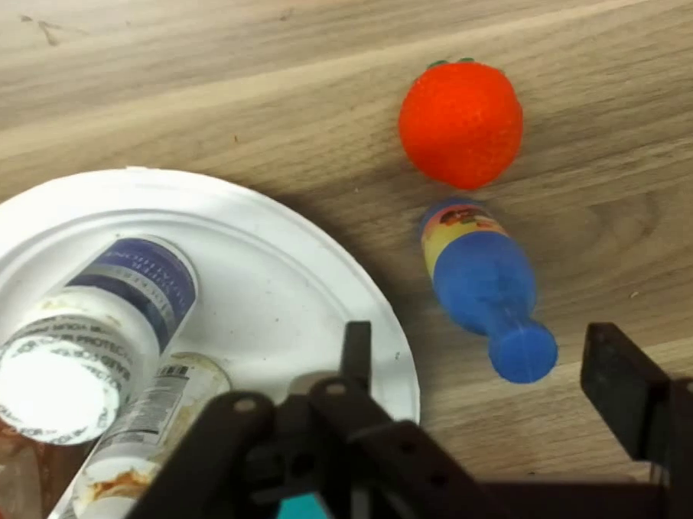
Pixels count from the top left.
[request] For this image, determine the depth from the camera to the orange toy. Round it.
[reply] 19cm.
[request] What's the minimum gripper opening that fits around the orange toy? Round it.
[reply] 4cm.
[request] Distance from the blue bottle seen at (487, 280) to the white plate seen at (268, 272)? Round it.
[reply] 11cm.
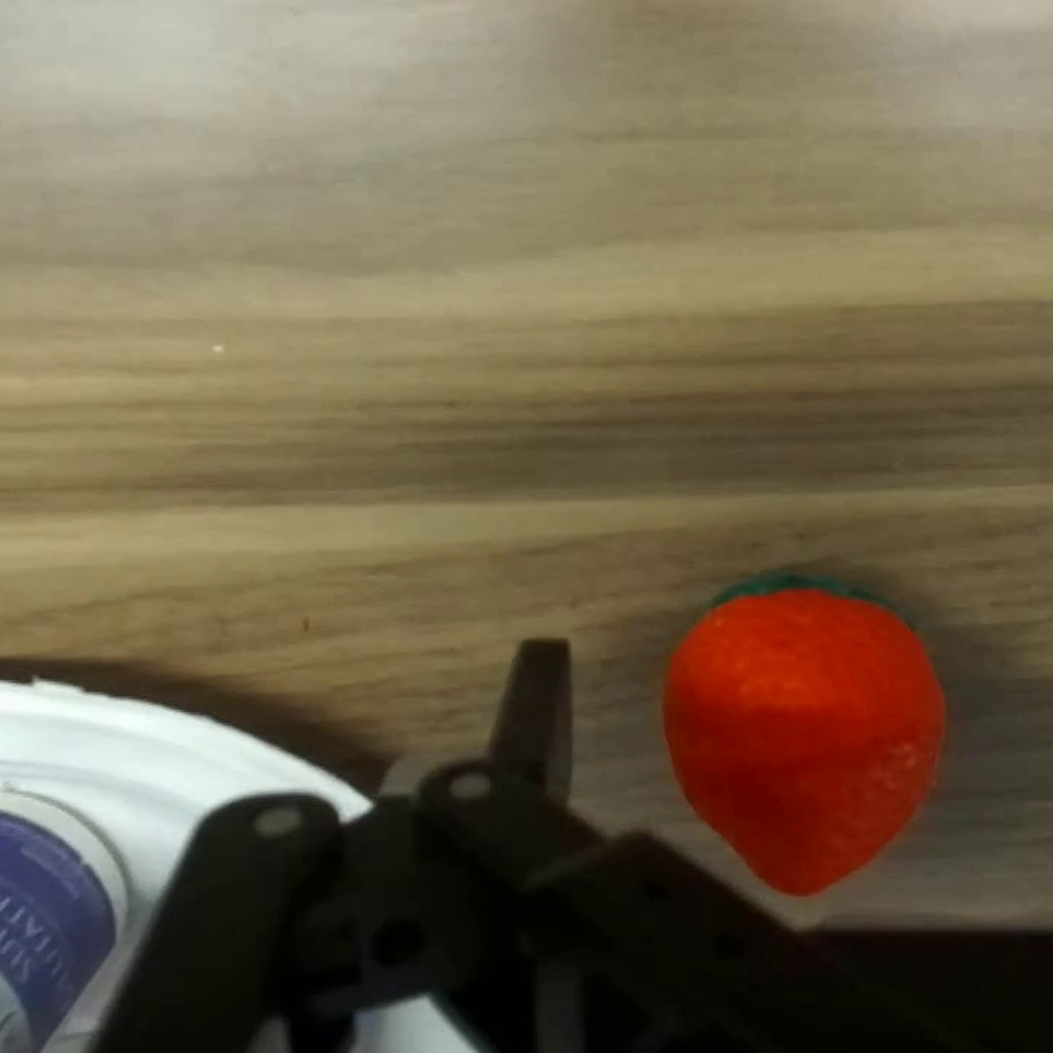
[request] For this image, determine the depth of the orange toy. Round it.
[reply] 15cm.
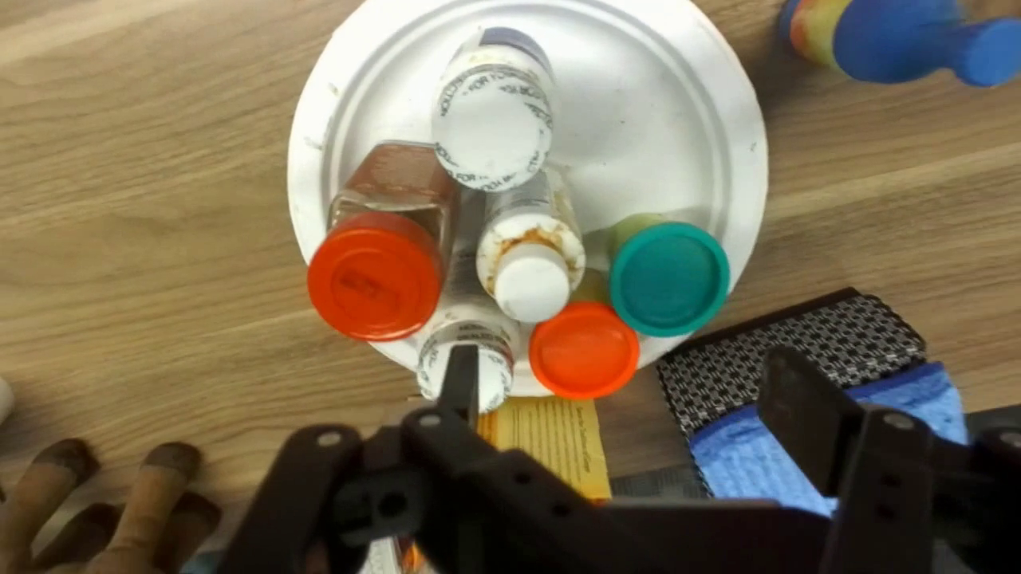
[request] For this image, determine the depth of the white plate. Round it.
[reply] 26cm.
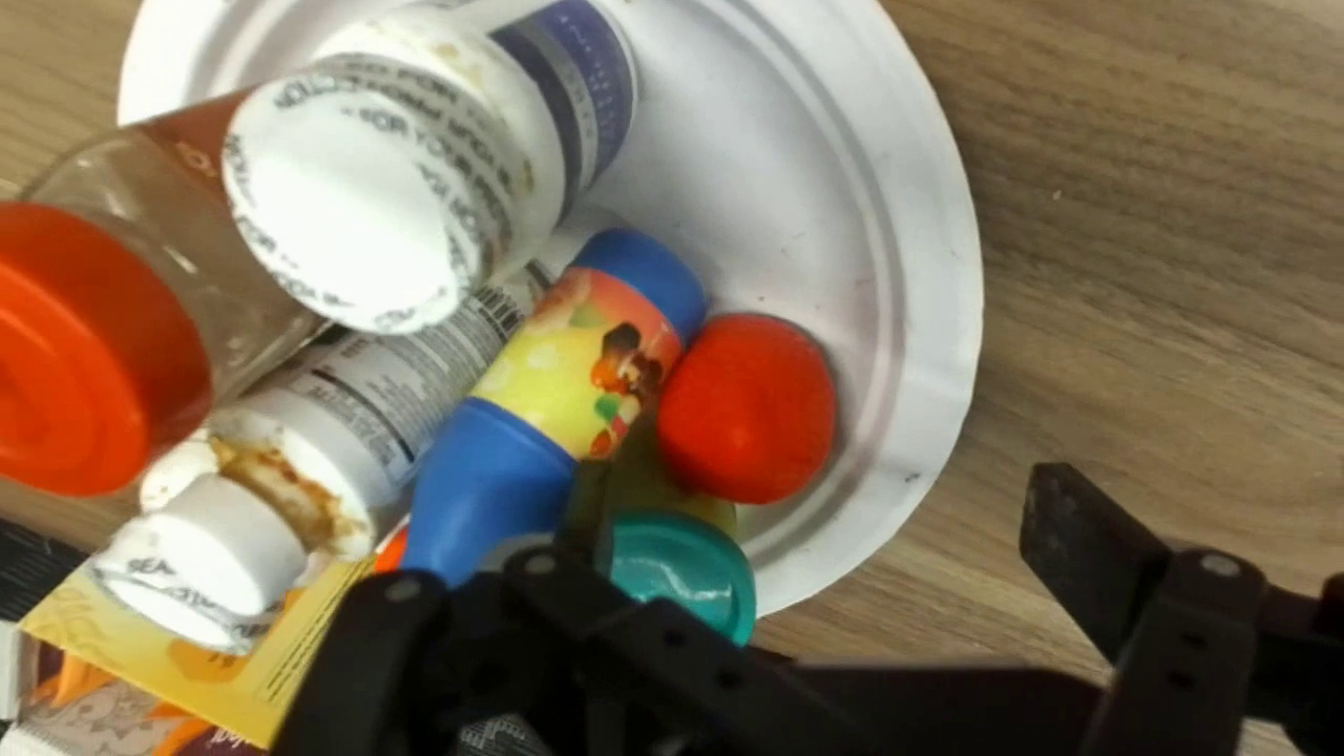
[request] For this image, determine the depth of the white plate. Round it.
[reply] 16cm.
